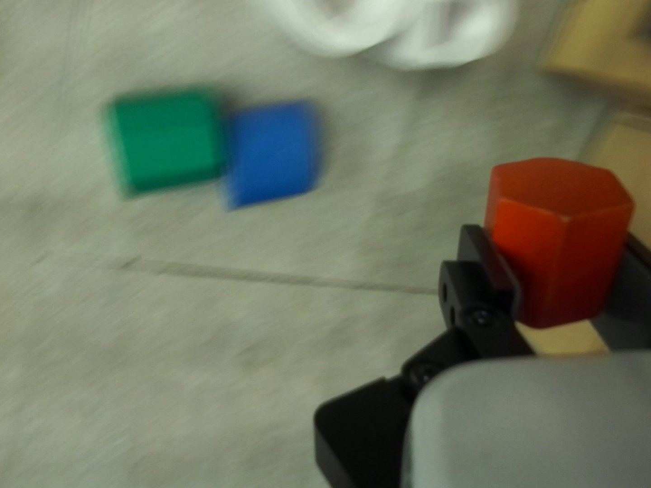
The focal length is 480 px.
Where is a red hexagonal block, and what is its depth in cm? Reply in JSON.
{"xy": [558, 239], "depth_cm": 13.1}
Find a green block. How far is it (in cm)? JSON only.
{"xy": [168, 141], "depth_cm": 18.9}
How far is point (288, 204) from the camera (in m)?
0.264
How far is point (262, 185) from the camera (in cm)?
21.9
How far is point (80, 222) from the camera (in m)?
0.225
